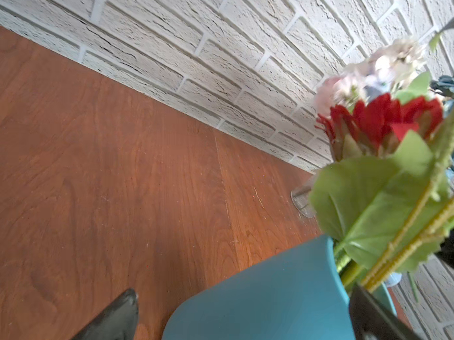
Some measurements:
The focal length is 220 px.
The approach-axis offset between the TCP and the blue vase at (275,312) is 0.028 meters.
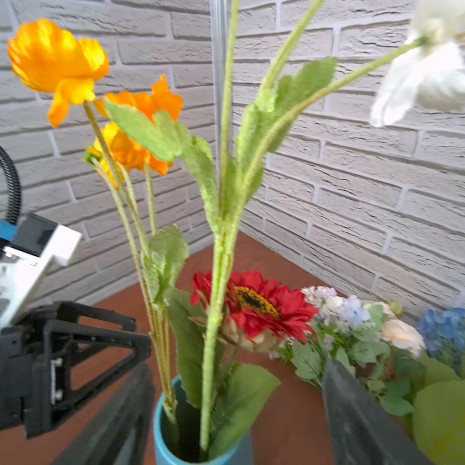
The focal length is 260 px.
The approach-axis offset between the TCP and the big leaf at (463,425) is 0.123 meters.
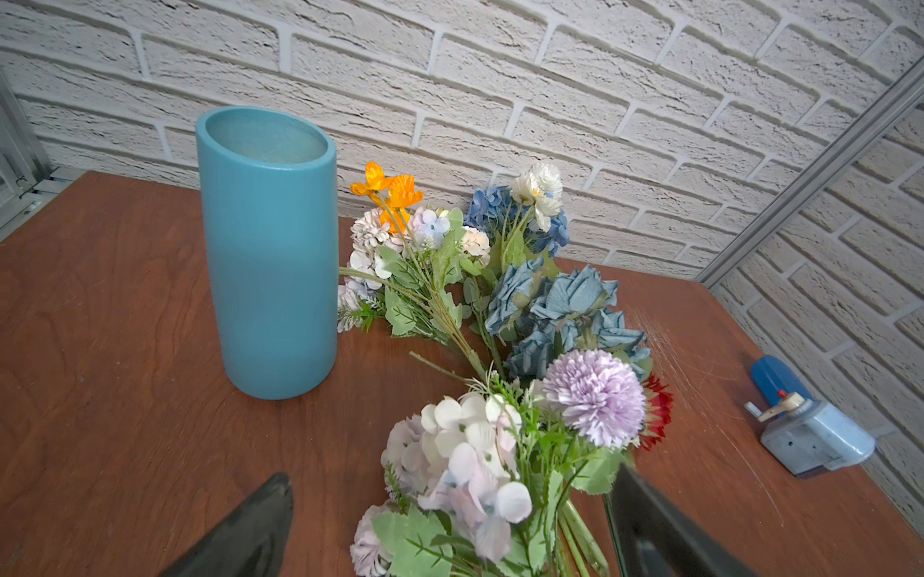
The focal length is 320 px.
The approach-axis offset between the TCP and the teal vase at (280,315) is 0.145 meters.
